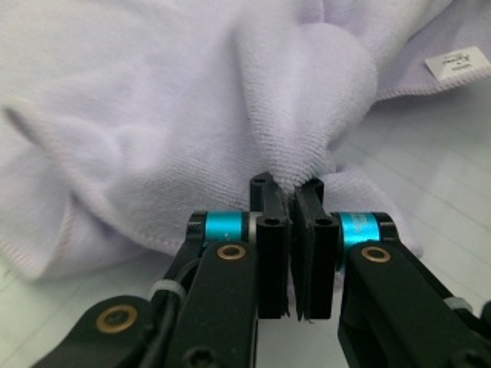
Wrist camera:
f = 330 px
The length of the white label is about 1.2 in.
